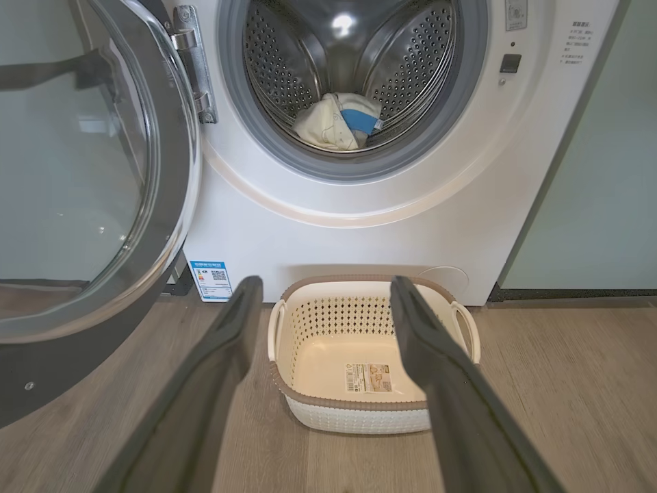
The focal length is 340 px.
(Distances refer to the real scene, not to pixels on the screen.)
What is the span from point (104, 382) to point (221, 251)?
0.323 metres

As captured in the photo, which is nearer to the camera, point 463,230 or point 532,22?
point 532,22

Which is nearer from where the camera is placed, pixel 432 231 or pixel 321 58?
pixel 432 231

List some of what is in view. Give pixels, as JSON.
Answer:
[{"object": "open door", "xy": [30, 171]}]

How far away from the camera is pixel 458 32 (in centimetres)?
39.9

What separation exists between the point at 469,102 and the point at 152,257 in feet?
1.403

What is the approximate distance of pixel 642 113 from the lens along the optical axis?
16.77 inches

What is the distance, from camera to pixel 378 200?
1.781 ft

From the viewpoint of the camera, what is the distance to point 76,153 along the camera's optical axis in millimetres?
299

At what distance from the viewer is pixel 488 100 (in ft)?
1.436

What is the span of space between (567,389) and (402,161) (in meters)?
0.493

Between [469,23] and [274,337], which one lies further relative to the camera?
[274,337]

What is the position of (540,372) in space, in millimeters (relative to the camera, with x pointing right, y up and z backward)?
(384, -228, -610)

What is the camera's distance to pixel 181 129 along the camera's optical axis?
12.72 inches

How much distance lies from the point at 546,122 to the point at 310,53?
50.3cm

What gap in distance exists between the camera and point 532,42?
15.24 inches

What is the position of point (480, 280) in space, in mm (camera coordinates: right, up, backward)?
(289, -64, -642)

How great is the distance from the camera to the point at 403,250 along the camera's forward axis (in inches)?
23.43
